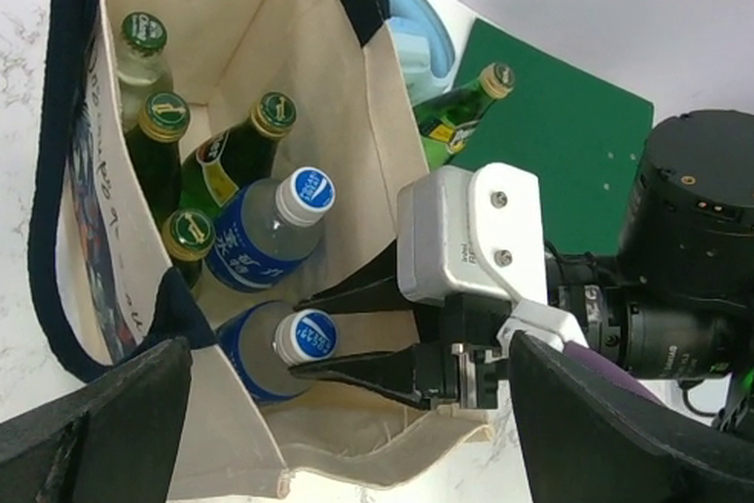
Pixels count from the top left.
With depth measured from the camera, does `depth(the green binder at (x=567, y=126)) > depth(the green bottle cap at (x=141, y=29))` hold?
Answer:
yes
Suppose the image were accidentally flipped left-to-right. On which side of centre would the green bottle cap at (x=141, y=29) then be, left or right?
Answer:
right
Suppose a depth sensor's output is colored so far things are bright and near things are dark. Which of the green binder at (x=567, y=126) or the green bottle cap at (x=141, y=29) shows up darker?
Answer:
the green bottle cap
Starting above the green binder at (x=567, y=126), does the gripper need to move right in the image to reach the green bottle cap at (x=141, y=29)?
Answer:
no
